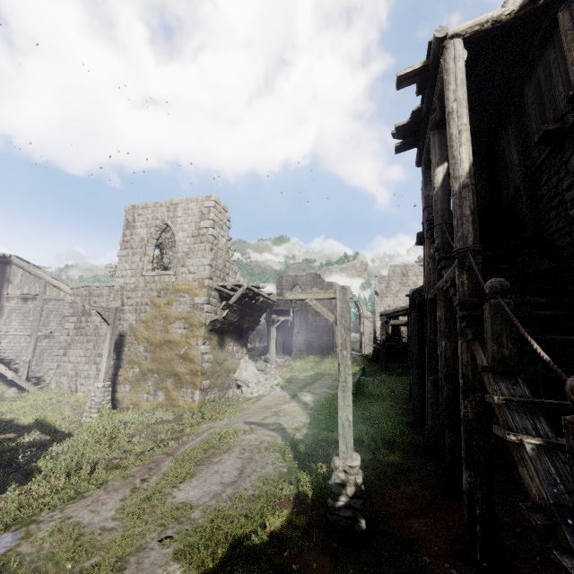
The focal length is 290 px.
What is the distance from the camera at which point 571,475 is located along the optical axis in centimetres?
216

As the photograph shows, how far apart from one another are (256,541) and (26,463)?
858 cm

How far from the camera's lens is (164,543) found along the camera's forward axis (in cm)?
493

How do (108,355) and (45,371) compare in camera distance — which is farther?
(45,371)

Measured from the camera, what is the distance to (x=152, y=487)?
6.79 metres

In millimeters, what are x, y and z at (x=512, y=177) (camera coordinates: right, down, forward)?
(6717, -3272, 8547)

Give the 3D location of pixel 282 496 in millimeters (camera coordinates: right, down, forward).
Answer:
(-114, 4843, 6637)

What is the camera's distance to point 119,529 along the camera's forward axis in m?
5.33

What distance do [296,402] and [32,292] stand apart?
896 inches

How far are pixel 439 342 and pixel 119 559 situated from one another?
7.83 m

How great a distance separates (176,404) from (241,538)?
397 inches

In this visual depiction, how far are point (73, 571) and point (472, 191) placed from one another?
9383 mm

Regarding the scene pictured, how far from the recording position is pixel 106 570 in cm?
430

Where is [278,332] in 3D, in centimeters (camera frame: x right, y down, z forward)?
(-108, 575, 3644)

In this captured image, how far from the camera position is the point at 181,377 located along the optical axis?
1422 centimetres

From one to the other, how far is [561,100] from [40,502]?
45.1 ft

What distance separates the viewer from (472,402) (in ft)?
16.4

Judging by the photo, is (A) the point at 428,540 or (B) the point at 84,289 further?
(B) the point at 84,289

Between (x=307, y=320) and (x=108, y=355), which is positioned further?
(x=307, y=320)

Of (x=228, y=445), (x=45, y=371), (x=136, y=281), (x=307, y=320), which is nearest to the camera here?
(x=228, y=445)

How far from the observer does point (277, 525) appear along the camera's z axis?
5477mm

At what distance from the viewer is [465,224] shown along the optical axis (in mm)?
5547

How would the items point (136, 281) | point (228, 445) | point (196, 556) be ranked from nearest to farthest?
1. point (196, 556)
2. point (228, 445)
3. point (136, 281)
